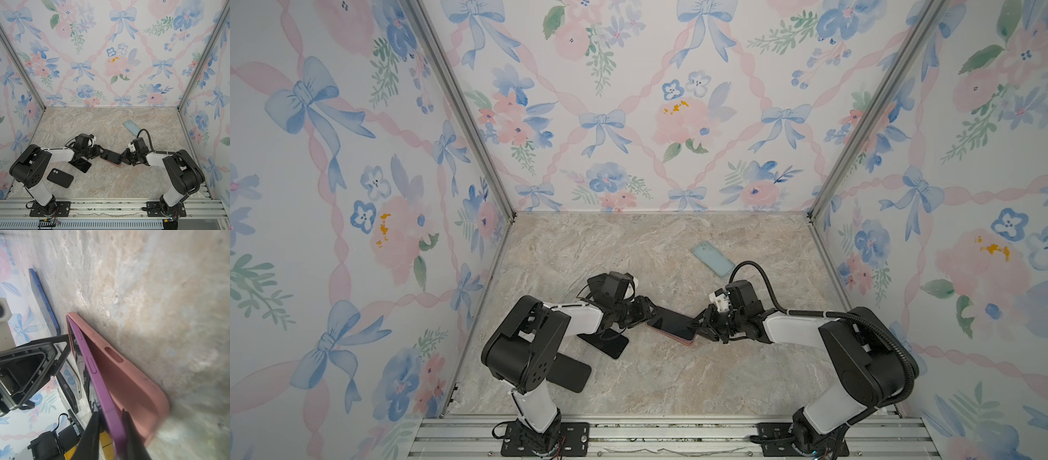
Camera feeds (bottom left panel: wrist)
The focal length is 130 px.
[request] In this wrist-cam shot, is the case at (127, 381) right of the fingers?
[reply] Yes.
